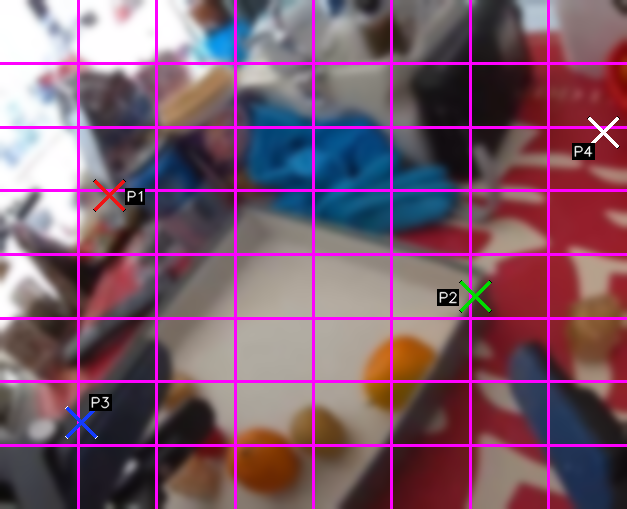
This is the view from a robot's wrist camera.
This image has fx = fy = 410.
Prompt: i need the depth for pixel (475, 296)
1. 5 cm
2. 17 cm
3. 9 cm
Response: 2

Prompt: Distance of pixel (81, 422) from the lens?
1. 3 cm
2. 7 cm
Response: 2

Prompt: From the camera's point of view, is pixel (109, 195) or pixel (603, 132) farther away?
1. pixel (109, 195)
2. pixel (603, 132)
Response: 1

